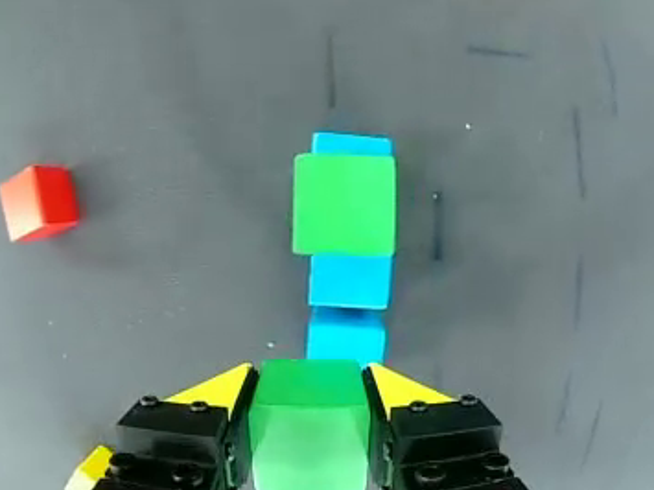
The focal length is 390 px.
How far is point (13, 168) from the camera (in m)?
0.175
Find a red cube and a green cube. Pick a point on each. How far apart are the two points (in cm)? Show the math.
Red cube: pixel (39, 199), depth ≈ 14.5 cm
Green cube: pixel (345, 194), depth ≈ 11.2 cm
Offset across the image ≈ 13.8 cm
Depth offset = 14.5 - 11.2 = 3.3 cm
Straight-line distance = sqrt(offset across the image^2 + depth offset^2) = sqrt(13.8^2 + 3.3^2) = 14.2 cm
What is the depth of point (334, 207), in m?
0.112
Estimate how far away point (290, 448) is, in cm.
8.3
